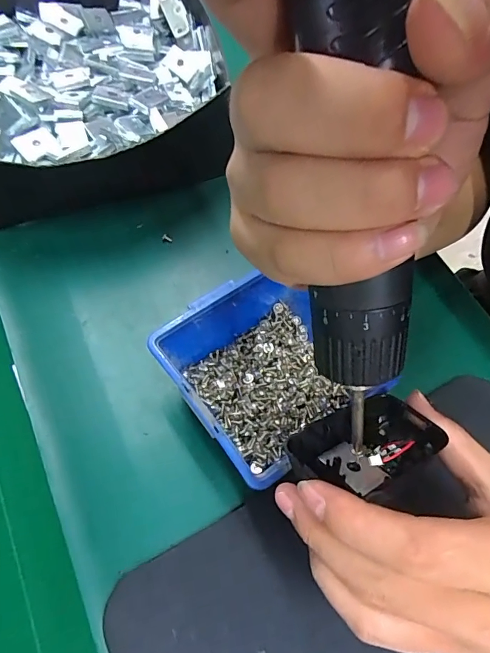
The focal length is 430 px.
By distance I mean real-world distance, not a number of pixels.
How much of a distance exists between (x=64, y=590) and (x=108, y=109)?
351 mm

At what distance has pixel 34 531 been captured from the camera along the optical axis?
11.26 inches

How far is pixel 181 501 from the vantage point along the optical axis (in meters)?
0.269

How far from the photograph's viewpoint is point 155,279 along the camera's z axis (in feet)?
1.149

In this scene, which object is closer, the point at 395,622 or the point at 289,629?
the point at 395,622

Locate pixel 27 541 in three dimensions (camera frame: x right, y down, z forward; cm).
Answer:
(-14.3, 14.3, 28.0)

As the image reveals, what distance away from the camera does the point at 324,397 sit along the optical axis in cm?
27.8

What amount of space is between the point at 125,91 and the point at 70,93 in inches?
1.65

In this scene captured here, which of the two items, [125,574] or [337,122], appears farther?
[125,574]

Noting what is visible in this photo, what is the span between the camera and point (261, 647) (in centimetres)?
22.8

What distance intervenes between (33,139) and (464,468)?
353 millimetres

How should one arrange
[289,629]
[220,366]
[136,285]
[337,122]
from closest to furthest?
[337,122] → [289,629] → [220,366] → [136,285]

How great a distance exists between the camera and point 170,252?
36.3cm

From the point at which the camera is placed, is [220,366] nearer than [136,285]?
Yes

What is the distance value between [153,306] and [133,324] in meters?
0.022

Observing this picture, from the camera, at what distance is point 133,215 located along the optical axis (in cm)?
37.5

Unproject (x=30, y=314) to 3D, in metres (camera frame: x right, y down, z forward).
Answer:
(-0.160, -0.008, 0.325)

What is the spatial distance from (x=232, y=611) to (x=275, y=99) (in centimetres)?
25.5

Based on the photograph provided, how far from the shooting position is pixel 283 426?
27.3 cm

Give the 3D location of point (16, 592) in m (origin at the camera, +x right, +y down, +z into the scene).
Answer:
(-0.144, 0.169, 0.268)

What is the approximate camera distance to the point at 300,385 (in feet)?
0.952

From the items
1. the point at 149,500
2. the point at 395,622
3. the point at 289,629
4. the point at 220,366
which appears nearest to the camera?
the point at 395,622

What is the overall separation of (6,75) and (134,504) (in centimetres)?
35.0
